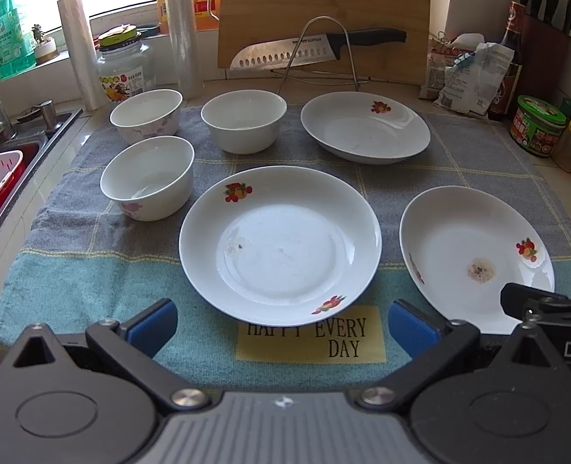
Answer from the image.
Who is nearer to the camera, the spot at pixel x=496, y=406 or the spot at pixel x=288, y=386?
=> the spot at pixel x=496, y=406
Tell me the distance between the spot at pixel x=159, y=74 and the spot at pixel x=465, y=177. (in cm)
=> 58.4cm
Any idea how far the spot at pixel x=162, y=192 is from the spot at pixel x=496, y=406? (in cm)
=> 30.0cm
